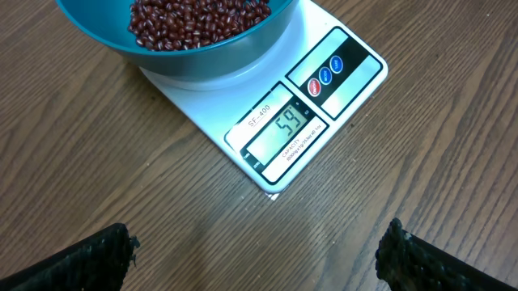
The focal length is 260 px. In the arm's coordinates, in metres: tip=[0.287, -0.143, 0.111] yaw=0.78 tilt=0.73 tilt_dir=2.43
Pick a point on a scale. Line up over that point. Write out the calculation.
Scale: pixel (270, 110)
Spot straight below the gripper: (268, 227)
Error right in the picture ≈ 0.003 m
Error up in the picture ≈ 0.091 m
Picture right, in the arm's axes = (cos(yaw), sin(yaw)) = (cos(0.78), sin(0.78)) = (0.711, 0.703)
Picture up, in the arm's axes = (-sin(yaw), cos(yaw)) = (-0.703, 0.711)
Move = error right * picture right + error up * picture up = 0.003 * (0.711, 0.703) + 0.091 * (-0.703, 0.711) = (-0.062, 0.067) m
New position = tip + move = (0.287, -0.143) + (-0.062, 0.067) = (0.225, -0.076) m
Distance to move = sqrt((-0.062)^2 + 0.067^2) = 0.091 m
Lined up before moving (within 0.02 m)? 0.091 >= 0.02, so no
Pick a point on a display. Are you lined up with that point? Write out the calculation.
Display: pixel (285, 125)
Spot straight below the gripper: (268, 227)
Error right in the picture ≈ 0.014 m
Error up in the picture ≈ 0.079 m
Picture right, in the arm's axes = (cos(yaw), sin(yaw)) = (cos(0.78), sin(0.78)) = (0.711, 0.703)
Picture up, in the arm's axes = (-sin(yaw), cos(yaw)) = (-0.703, 0.711)
Move = error right * picture right + error up * picture up = 0.014 * (0.711, 0.703) + 0.079 * (-0.703, 0.711) = (-0.046, 0.066) m
New position = tip + move = (0.287, -0.143) + (-0.046, 0.066) = (0.241, -0.077) m
Distance to move = sqrt((-0.046)^2 + 0.066^2) = 0.080 m
Lined up (within 0.02 m)? 0.080 >= 0.02, so no
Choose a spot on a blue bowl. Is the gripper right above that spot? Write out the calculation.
Blue bowl: pixel (99, 16)
Spot straight below the gripper: (268, 227)
Error right in the picture ≈ -0.115 m
Error up in the picture ≈ 0.142 m
Picture right, in the arm's axes = (cos(yaw), sin(yaw)) = (cos(0.78), sin(0.78)) = (0.711, 0.703)
Picture up, in the arm's axes = (-sin(yaw), cos(yaw)) = (-0.703, 0.711)
Move = error right * picture right + error up * picture up = -0.115 * (0.711, 0.703) + 0.142 * (-0.703, 0.711) = (-0.182, 0.020) m
New position = tip + move = (0.287, -0.143) + (-0.182, 0.020) = (0.105, -0.123) m
Distance to move = sqrt((-0.182)^2 + 0.020^2) = 0.183 m
Lined up (within 0.02 m)? 0.183 >= 0.02, so no
